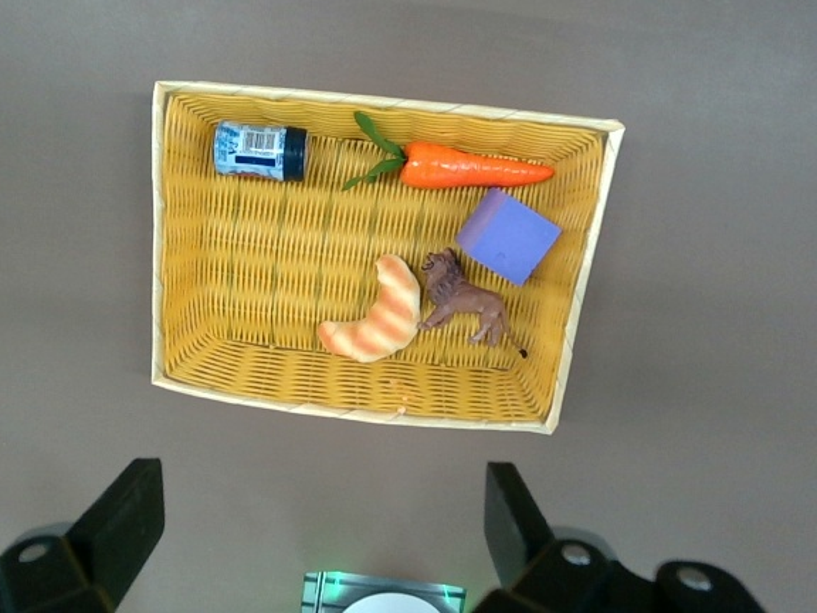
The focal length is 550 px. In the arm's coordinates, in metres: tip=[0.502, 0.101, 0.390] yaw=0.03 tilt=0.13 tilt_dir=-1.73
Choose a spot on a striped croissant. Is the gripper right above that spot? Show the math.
Striped croissant: at (368, 339)
Where the gripper would land: (361, 240)
Error right in the image ≈ 0.006 m
Error up in the image ≈ -0.090 m
Image right, in the arm's axes = (cos(yaw), sin(yaw)) = (cos(0.03), sin(0.03)) = (1.000, 0.030)
Image up, in the arm's axes = (-sin(yaw), cos(yaw)) = (-0.030, 1.000)
Move = error right * image right + error up * image up = 0.006 * (1.000, 0.030) + (-0.090) * (-0.030, 1.000) = (0.009, -0.090) m
Goal = tip + move = (0.502, 0.101) + (0.009, -0.090) = (0.511, 0.011) m
Length of the move = sqrt(0.009^2 + (-0.090)^2) = 0.090 m
Lined up (within 0.02 m)? 0.090 >= 0.02, so no
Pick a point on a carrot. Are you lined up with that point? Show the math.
Carrot: at (427, 165)
Where the gripper would land: (361, 240)
Error right in the image ≈ 0.059 m
Error up in the image ≈ 0.073 m
Image right, in the arm's axes = (cos(yaw), sin(yaw)) = (cos(0.03), sin(0.03)) = (1.000, 0.030)
Image up, in the arm's axes = (-sin(yaw), cos(yaw)) = (-0.030, 1.000)
Move = error right * image right + error up * image up = 0.059 * (1.000, 0.030) + 0.073 * (-0.030, 1.000) = (0.057, 0.075) m
Goal = tip + move = (0.502, 0.101) + (0.057, 0.075) = (0.559, 0.176) m
Length of the move = sqrt(0.057^2 + 0.075^2) = 0.094 m
Lined up (within 0.02 m)? 0.094 >= 0.02, so no
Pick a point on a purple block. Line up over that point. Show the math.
Purple block: at (507, 236)
Where the gripper would land: (361, 240)
Error right in the image ≈ 0.126 m
Error up in the image ≈ 0.014 m
Image right, in the arm's axes = (cos(yaw), sin(yaw)) = (cos(0.03), sin(0.03)) = (1.000, 0.030)
Image up, in the arm's axes = (-sin(yaw), cos(yaw)) = (-0.030, 1.000)
Move = error right * image right + error up * image up = 0.126 * (1.000, 0.030) + 0.014 * (-0.030, 1.000) = (0.126, 0.018) m
Goal = tip + move = (0.502, 0.101) + (0.126, 0.018) = (0.628, 0.119) m
Length of the move = sqrt(0.126^2 + 0.018^2) = 0.127 m
Already lined up (within 0.02 m)? 0.127 >= 0.02, so no
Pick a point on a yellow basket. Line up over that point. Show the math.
Yellow basket: at (260, 258)
Where the gripper would land: (361, 240)
Error right in the image ≈ -0.101 m
Error up in the image ≈ -0.018 m
Image right, in the arm's axes = (cos(yaw), sin(yaw)) = (cos(0.03), sin(0.03)) = (1.000, 0.030)
Image up, in the arm's axes = (-sin(yaw), cos(yaw)) = (-0.030, 1.000)
Move = error right * image right + error up * image up = -0.101 * (1.000, 0.030) + (-0.018) * (-0.030, 1.000) = (-0.100, -0.021) m
Goal = tip + move = (0.502, 0.101) + (-0.100, -0.021) = (0.402, 0.080) m
Length of the move = sqrt((-0.100)^2 + (-0.021)^2) = 0.102 m
Already lined up (within 0.02 m)? 0.102 >= 0.02, so no
